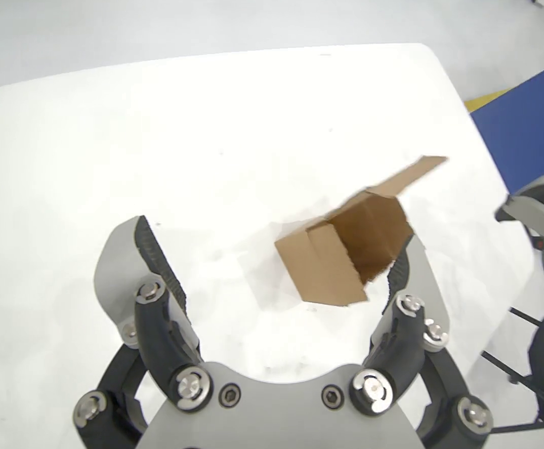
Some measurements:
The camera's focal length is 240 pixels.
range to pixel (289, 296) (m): 0.283
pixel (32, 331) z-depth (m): 0.192
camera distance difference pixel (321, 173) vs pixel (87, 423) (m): 0.280
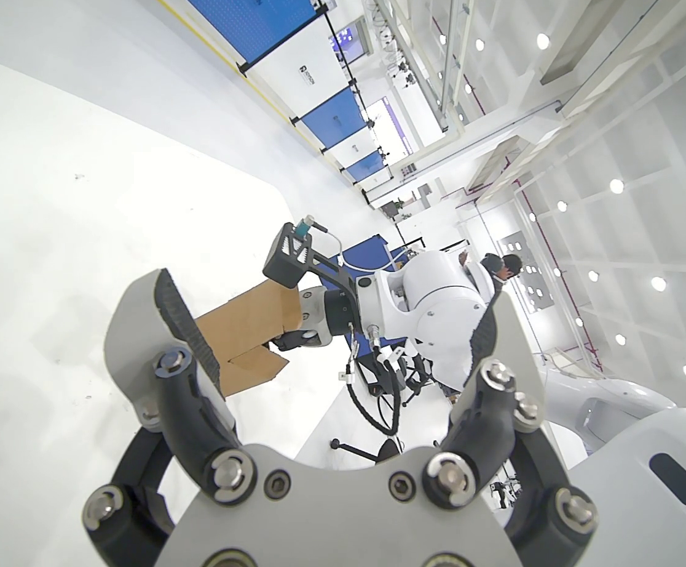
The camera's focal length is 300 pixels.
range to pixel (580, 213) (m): 5.681
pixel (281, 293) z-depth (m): 0.335
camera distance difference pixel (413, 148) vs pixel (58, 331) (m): 6.456
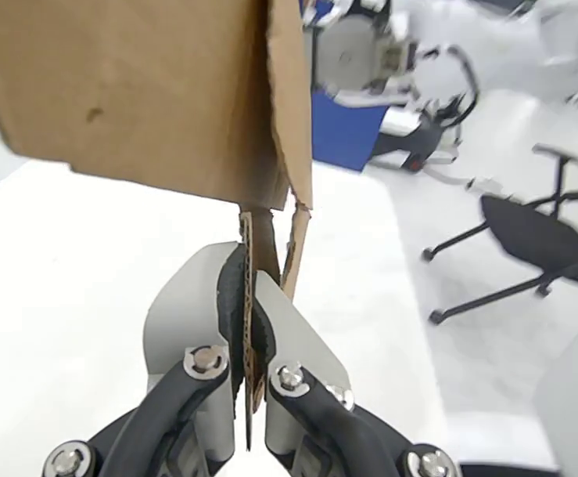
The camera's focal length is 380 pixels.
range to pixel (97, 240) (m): 0.445
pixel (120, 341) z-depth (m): 0.341
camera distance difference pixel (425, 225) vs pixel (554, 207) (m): 0.490
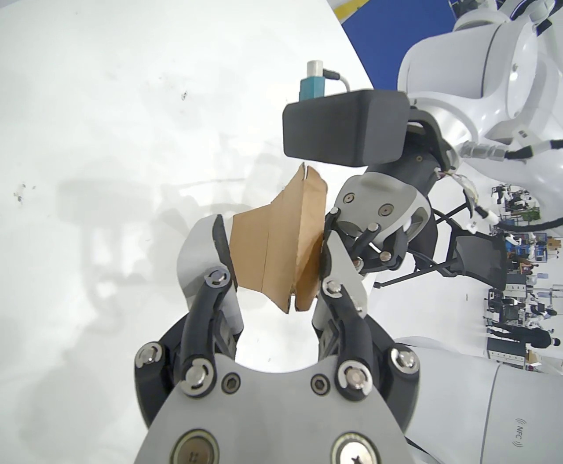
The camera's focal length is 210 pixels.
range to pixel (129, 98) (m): 0.194
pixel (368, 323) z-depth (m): 0.082
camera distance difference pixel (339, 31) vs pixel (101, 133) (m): 0.243
